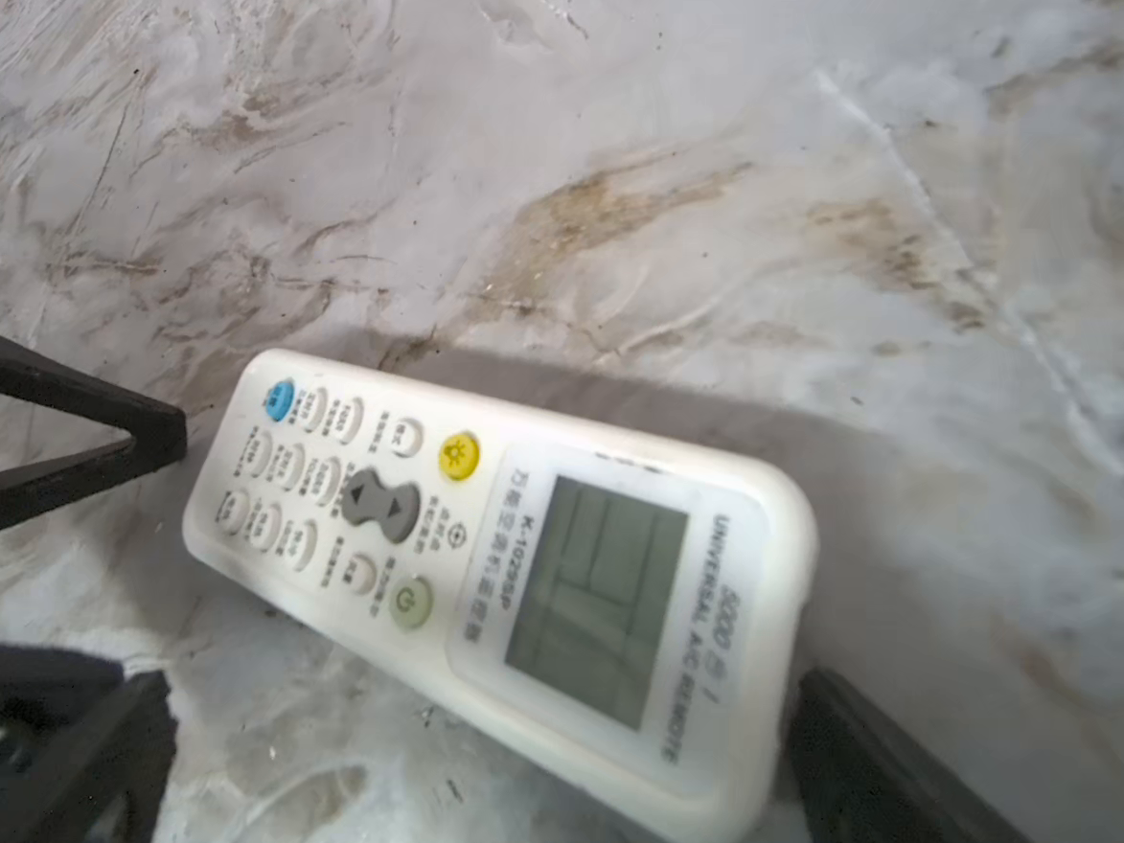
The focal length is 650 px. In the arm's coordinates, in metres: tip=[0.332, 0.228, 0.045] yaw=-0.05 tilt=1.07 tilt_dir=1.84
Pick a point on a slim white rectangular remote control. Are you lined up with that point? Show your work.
Slim white rectangular remote control: at (565, 568)
Spot straight below the gripper: (505, 706)
Error right in the picture ≈ 0.011 m
Error up in the picture ≈ 0.018 m
Picture right, in the arm's axes = (cos(yaw), sin(yaw)) = (cos(-0.05), sin(-0.05)) = (0.999, -0.050)
Picture up, in the arm's axes = (-sin(yaw), cos(yaw)) = (0.050, 0.999)
Move = error right · picture right + error up · picture up = 0.011 · (0.999, -0.050) + 0.018 · (0.050, 0.999) = (0.012, 0.017) m
Target = tip + move = (0.332, 0.228) + (0.012, 0.017) = (0.344, 0.245) m
Length of the move = √(0.012² + 0.017²) = 0.021 m
Lined up (within 0.02 m)? 0.021 ≥ 0.02, so no
